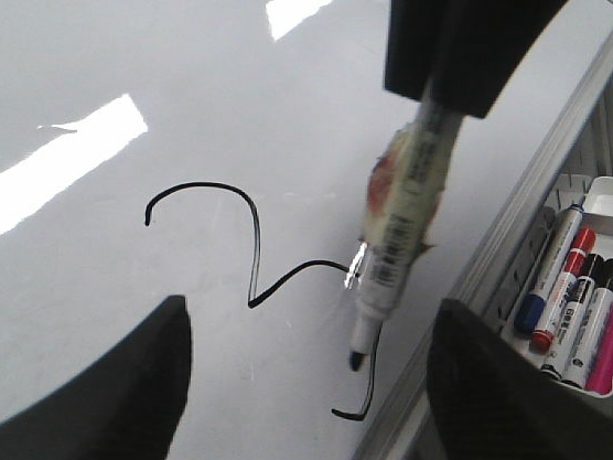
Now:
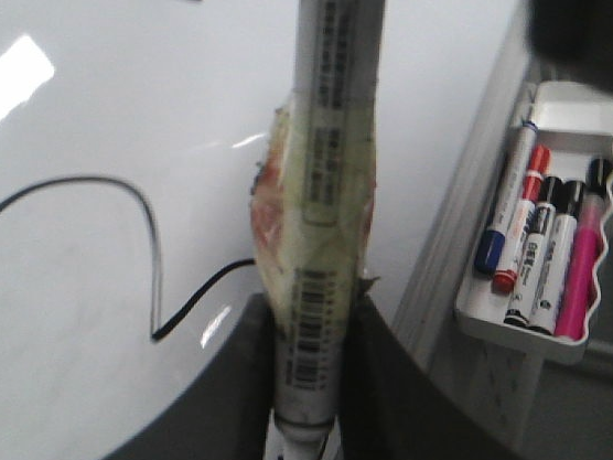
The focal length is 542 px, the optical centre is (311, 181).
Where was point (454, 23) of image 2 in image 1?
[506, 106]
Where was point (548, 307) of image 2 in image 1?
[580, 365]
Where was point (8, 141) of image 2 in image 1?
[167, 154]
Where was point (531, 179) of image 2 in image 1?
[575, 255]
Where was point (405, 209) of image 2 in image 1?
[449, 245]
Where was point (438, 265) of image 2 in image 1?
[472, 293]
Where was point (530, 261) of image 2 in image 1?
[567, 325]
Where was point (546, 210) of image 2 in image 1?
[586, 282]
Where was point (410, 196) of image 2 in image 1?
[454, 237]
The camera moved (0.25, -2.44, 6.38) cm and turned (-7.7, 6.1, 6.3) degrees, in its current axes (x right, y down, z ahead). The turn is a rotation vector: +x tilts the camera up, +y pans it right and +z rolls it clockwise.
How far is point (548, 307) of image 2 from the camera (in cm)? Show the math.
Same point in image 1: (580, 365)
Lens distortion: small
With the camera's turn undone = (580, 365) rotated by (7.7, -6.1, -6.3) degrees = (518, 256)
Parallax in y = 256 - 307 = -51 px
Pixels from centre = 256 - 181 = 75 px
Depth = (focal length * move down - pixels from centre * move ahead) / parallax = (542 * (-2.44) - 75 * 6.38) / (-51) = (-1322.48 - 478.5) / (-51) = -1800.98 / (-51) = 35.3 cm
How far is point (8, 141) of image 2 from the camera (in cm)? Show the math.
Same point in image 1: (167, 154)
Lens distortion: small
With the camera's turn undone = (167, 154) rotated by (7.7, -6.1, -6.3) degrees = (94, 98)
Parallax in x = 94 - 8 = 86 px
Pixels from centre = 94 - 311 = -217 px
Depth = (focal length * move right - pixels from centre * move ahead) / parallax = (542 * 0.25 - (-217) * 6.38) / 86 = (135.5 - (-1384.46)) / 86 = 1519.96 / 86 = 17.7 cm
